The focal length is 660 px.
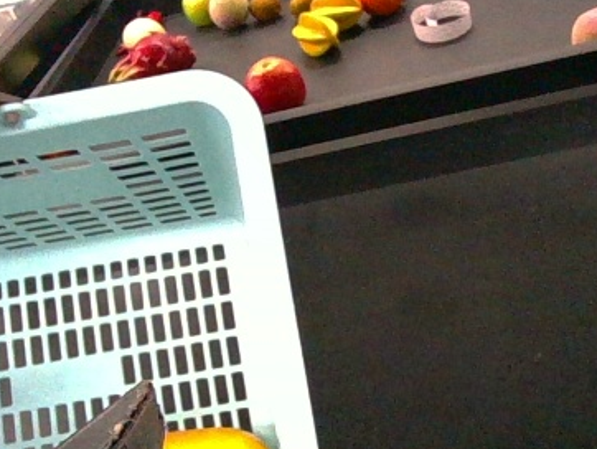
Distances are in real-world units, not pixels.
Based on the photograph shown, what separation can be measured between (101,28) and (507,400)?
1214mm

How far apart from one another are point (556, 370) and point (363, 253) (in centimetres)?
26.1

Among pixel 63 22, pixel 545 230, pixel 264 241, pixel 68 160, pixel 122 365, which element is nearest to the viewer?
pixel 264 241

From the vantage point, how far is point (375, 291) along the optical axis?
704 mm

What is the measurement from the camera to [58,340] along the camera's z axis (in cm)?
52.8

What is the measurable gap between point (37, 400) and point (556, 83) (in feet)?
2.286

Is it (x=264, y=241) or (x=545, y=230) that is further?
(x=545, y=230)

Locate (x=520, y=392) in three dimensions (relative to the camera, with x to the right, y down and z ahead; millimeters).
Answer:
(197, 149, 563)

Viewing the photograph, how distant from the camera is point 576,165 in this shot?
2.443 feet

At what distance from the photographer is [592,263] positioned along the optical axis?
636 mm

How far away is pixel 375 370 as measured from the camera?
0.628 m

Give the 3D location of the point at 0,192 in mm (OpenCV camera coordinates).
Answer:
(-187, -20, 432)

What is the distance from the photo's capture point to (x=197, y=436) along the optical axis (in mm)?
457

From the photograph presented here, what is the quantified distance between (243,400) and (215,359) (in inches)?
1.53

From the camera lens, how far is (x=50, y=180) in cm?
42.5

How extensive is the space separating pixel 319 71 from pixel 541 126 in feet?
1.545

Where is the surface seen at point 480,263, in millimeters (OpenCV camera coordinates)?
(194, 41, 684)

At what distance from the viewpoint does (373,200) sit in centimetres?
81.2

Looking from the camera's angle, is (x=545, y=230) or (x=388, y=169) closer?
(x=545, y=230)

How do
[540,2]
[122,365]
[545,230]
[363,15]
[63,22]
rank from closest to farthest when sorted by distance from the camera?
[122,365], [545,230], [540,2], [363,15], [63,22]

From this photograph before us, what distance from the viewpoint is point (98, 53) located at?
1.417 meters

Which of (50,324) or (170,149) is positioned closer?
(170,149)

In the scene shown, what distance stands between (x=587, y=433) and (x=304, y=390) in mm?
319
